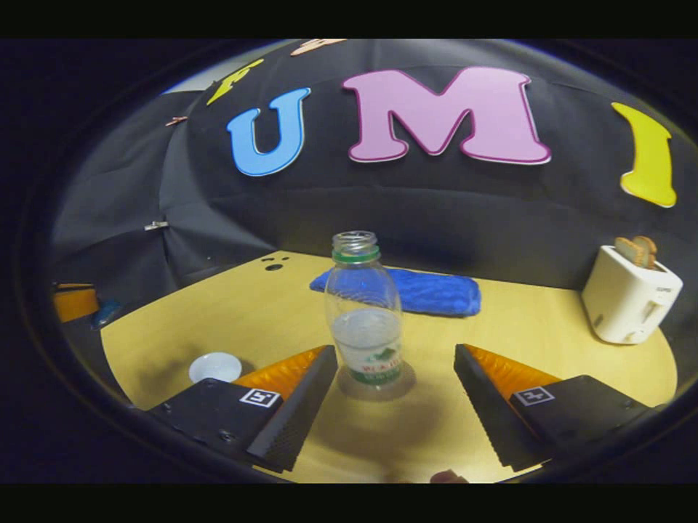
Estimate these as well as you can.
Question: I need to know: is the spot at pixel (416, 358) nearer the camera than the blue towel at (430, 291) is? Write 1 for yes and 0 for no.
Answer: 1

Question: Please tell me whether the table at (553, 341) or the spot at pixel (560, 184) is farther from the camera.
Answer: The spot at pixel (560, 184).

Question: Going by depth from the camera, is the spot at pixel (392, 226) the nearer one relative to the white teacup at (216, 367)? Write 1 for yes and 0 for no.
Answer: 0

